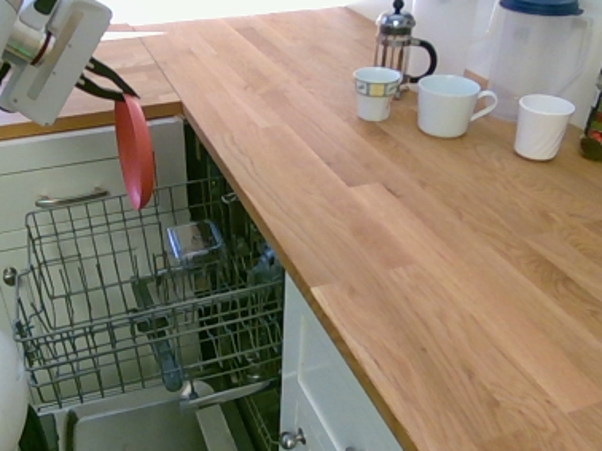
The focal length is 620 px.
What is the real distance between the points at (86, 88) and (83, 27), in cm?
9.0
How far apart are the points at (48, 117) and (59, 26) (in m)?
0.133
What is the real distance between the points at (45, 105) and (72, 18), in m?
0.132
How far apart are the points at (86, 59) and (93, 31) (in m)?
0.043
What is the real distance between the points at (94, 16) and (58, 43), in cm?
6.5
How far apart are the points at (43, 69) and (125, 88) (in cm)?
12.5
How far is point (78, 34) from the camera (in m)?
0.878
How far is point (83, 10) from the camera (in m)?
0.866
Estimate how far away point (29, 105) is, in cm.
89.2
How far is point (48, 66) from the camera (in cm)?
88.1
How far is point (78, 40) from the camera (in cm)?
88.2
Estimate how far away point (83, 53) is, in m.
0.893
